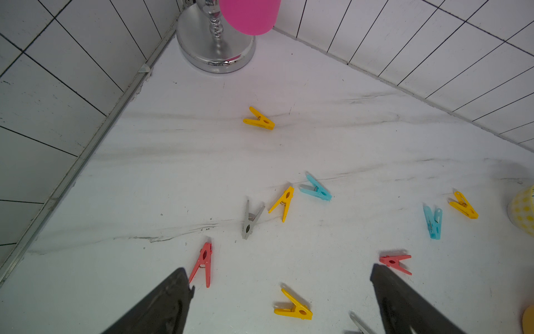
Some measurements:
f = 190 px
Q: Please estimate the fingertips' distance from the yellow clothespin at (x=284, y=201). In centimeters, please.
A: 21.7
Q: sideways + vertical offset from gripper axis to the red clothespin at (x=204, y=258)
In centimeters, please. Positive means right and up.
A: -10.3, -14.8
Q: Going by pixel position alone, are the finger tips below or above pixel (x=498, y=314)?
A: above
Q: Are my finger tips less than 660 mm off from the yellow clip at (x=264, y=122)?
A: yes
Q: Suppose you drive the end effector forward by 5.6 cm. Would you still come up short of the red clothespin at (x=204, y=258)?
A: yes
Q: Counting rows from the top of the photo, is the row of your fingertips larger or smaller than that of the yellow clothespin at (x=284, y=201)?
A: larger
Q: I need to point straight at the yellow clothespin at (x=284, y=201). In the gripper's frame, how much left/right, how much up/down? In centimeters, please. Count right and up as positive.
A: 1.7, -10.0
